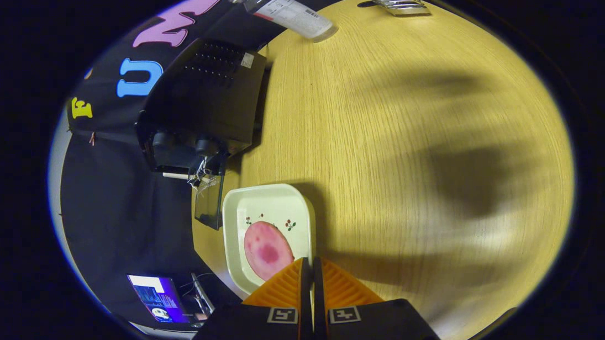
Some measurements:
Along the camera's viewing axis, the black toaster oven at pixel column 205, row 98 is 216 mm out.
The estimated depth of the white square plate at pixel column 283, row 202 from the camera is 192 mm.
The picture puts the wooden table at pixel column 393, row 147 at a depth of 123 mm.
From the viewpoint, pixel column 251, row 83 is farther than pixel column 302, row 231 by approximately 107 mm.
